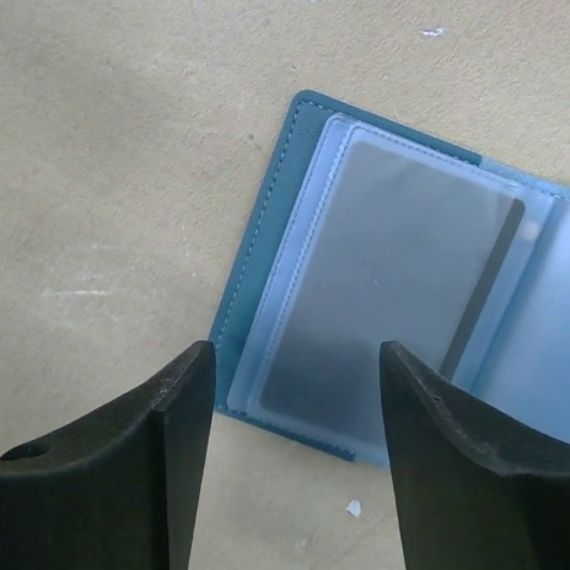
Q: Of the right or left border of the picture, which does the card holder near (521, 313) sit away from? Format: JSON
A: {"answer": "left"}
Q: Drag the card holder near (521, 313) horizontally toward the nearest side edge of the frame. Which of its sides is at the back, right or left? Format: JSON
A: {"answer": "left"}
